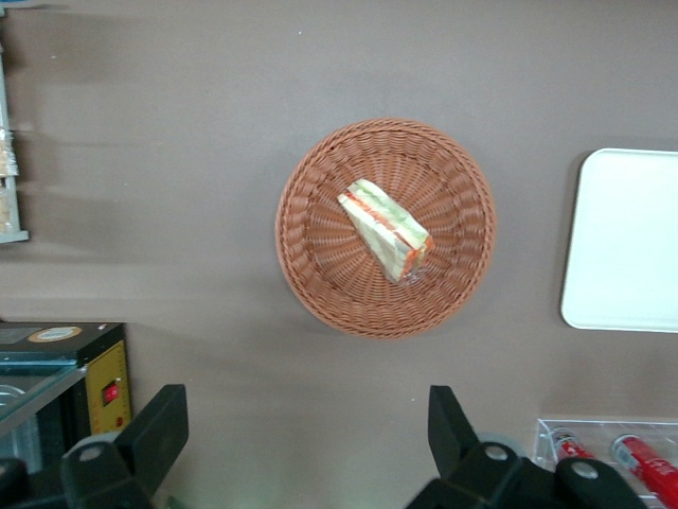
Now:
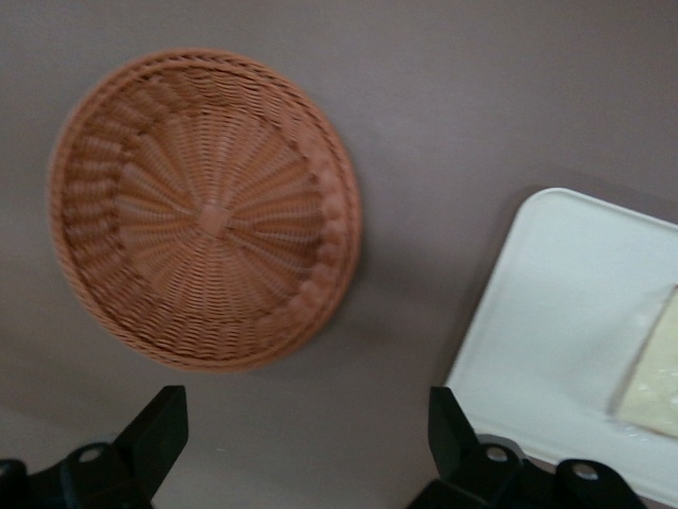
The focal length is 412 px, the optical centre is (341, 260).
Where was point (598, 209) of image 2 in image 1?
[631, 155]
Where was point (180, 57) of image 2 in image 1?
[356, 129]
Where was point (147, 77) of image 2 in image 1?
[333, 148]
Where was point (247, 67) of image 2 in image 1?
[399, 124]
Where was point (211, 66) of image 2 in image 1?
[376, 129]
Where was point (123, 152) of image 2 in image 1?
[309, 202]
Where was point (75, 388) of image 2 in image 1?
[293, 388]
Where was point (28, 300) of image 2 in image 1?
[246, 332]
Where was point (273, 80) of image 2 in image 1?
[419, 128]
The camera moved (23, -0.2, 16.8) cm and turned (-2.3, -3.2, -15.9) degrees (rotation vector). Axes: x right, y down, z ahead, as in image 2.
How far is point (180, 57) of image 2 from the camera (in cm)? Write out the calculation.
Match in image 1: (356, 129)
Lens distortion: small
With the camera's turn undone = (356, 129) rotated by (2.3, 3.2, 15.9) degrees = (418, 122)
Disparity in x = 418 - 180 = 238 px
Pixels from centre = 418 - 341 = 77 px
Depth = (focal length × move right - pixels from centre × move ahead) / disparity = (412 × 23 - 77 × 16.8) / 238 = (9476 - 1293.6) / 238 = 8182.4 / 238 = 34.4 cm
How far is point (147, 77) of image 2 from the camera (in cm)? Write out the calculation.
Match in image 1: (333, 148)
Lens distortion: small
With the camera's turn undone = (333, 148) rotated by (2.3, 3.2, 15.9) degrees = (390, 135)
Disparity in x = 390 - 147 = 243 px
Pixels from centre = 390 - 341 = 49 px
Depth = (focal length × move right - pixels from centre × move ahead) / disparity = (412 × 23 - 49 × 16.8) / 243 = (9476 - 823.2) / 243 = 8652.8 / 243 = 35.6 cm
